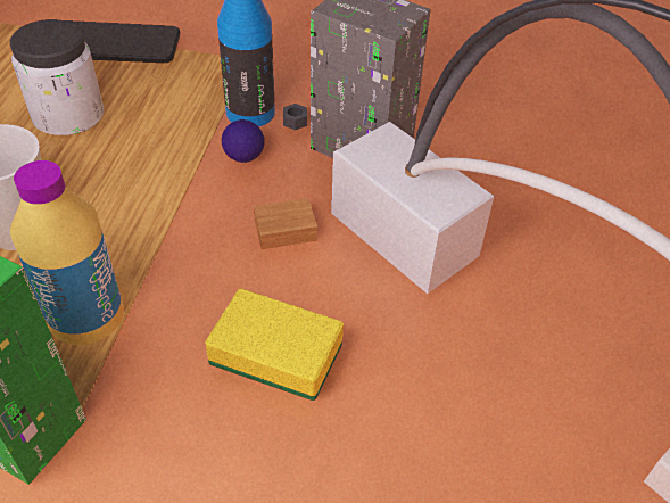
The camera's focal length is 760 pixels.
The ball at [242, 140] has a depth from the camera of 74.4 cm.
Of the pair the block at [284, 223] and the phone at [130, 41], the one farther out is the phone.
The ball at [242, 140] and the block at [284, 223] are 10.6 cm apart.
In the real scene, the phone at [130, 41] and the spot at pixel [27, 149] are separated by 27.9 cm, point to point.
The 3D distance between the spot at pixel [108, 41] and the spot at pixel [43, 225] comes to 43.0 cm.
